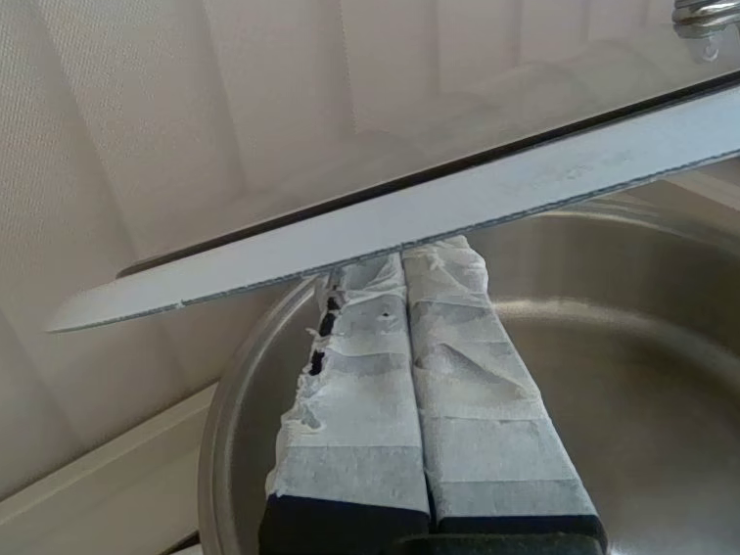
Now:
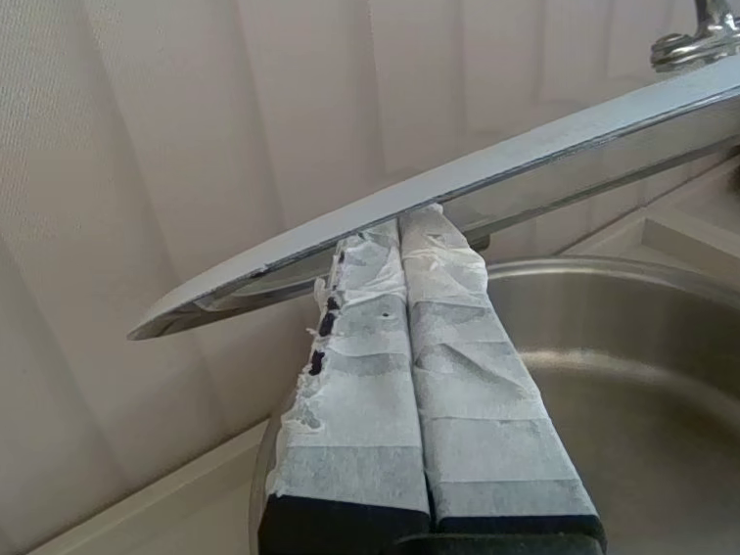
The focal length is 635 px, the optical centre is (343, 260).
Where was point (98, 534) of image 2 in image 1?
[49, 498]
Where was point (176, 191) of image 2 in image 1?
[118, 126]
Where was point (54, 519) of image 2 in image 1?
[1, 483]
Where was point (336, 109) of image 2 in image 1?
[295, 37]
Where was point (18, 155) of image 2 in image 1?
out of view
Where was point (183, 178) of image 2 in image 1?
[125, 112]
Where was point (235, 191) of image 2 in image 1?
[185, 127]
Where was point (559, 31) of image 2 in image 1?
out of view
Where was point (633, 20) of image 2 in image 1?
out of view
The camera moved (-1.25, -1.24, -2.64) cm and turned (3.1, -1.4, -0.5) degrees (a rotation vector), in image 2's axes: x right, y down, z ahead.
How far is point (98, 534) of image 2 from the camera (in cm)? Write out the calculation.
Same point in image 1: (49, 498)
Lens distortion: small
Without the rotation = (49, 498) rotated by (-3.1, 1.4, 0.5) degrees = (59, 533)
Parallax in x = 59 − 98 = -39 px
Pixels from centre = 59 − 343 = -284 px
Depth = (focal length × move right − pixels from centre × move ahead) ÷ parallax = (635 × (-1.25) − (-284) × (-2.64)) ÷ (-39) = (-793.75 − 749.76) ÷ (-39) = -1543.51 ÷ (-39) = 39.6 cm
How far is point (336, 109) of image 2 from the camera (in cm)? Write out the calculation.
Same point in image 1: (295, 37)
Lens distortion: small
Without the rotation = (295, 37) rotated by (-3.1, 1.4, 0.5) degrees = (313, 75)
Parallax in y = 75 − 109 = -34 px
Pixels from centre = 75 − 260 = -185 px
Depth = (focal length × move down − pixels from centre × move ahead) ÷ parallax = (635 × (-1.24) − (-185) × (-2.64)) ÷ (-34) = (-787.4 − 488.4) ÷ (-34) = -1275.8 ÷ (-34) = 37.5 cm
